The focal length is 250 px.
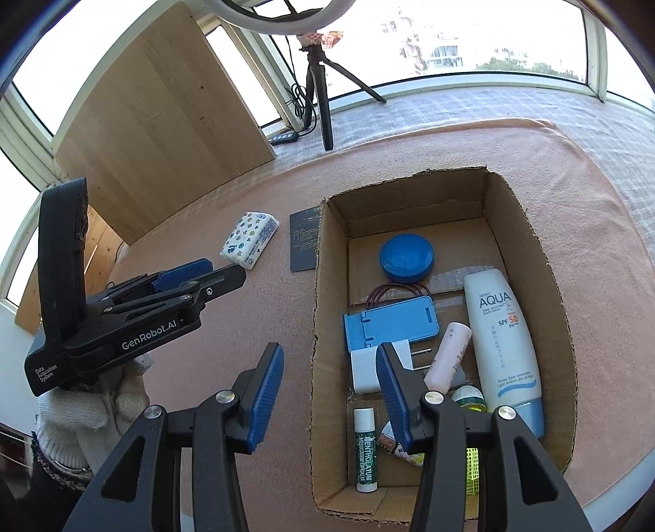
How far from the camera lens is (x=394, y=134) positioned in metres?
0.348

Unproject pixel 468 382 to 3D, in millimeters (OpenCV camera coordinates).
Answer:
(110, 77, 165)

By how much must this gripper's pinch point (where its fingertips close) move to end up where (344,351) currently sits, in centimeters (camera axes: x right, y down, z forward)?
(1.3, 2.1, 8.1)

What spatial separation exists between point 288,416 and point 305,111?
1.696 ft

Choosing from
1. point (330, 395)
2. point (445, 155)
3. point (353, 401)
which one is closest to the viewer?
point (330, 395)

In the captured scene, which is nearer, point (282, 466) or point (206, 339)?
point (282, 466)

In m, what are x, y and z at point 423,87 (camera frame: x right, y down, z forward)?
(0.201, -0.420, 0.391)

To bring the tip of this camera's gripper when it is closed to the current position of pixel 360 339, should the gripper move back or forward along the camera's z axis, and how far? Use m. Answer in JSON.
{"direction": "forward", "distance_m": 0.083}

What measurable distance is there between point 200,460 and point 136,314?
0.329ft

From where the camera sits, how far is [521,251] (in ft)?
0.528

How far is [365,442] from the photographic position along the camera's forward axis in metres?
0.161

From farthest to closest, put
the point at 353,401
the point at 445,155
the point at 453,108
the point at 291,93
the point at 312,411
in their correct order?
the point at 291,93 > the point at 453,108 > the point at 445,155 > the point at 353,401 > the point at 312,411

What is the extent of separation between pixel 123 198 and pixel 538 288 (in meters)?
0.802

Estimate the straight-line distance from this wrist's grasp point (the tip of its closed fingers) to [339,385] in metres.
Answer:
0.073

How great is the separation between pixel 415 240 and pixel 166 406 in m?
0.380

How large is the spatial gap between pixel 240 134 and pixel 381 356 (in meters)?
0.469

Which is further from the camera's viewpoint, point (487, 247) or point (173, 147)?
point (173, 147)

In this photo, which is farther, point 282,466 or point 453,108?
point 453,108

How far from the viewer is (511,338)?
0.144 meters

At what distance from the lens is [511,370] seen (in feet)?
0.437

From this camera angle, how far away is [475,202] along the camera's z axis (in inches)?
8.48

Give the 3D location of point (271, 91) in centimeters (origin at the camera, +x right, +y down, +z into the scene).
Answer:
(-11.7, -39.3, 39.7)

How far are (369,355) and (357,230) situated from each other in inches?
5.34

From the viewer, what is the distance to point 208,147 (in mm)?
411

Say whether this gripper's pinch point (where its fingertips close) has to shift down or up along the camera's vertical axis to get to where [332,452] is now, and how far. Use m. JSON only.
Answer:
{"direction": "down", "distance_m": 0.084}

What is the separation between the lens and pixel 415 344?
20.0cm

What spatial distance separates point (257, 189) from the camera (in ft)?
1.341
